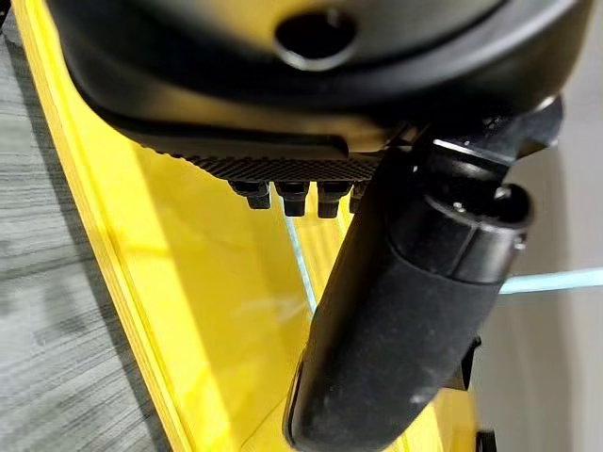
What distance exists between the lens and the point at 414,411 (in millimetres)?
71

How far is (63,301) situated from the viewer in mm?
505

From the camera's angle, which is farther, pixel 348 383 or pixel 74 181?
pixel 74 181

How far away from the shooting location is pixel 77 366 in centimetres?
50.7

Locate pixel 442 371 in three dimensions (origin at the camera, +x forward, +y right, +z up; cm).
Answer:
(6.5, 2.9, -3.0)

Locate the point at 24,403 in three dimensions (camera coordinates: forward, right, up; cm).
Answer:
(44.4, -47.2, -26.3)

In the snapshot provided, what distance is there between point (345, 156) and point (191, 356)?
0.500 metres

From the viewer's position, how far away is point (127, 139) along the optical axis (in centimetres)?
44.4

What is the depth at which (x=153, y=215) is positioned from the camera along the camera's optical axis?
0.459m

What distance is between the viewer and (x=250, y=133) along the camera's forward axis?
2.40 inches

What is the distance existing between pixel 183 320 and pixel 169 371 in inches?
3.00

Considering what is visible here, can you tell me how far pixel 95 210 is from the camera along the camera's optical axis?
0.393 m

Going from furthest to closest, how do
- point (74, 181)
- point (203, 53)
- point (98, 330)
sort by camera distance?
point (98, 330), point (74, 181), point (203, 53)

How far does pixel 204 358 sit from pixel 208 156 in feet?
1.626

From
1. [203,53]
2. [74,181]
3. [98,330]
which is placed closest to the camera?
[203,53]

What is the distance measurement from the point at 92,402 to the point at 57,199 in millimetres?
381

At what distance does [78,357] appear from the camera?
51.0 cm

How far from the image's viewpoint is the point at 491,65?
0.045 metres

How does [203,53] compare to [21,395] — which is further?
[21,395]

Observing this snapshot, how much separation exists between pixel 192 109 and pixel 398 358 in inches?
2.73

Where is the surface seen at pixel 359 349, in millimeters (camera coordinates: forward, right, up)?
(65, 10, -25)

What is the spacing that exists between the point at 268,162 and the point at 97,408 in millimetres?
679

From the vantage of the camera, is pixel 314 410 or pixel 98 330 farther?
pixel 98 330
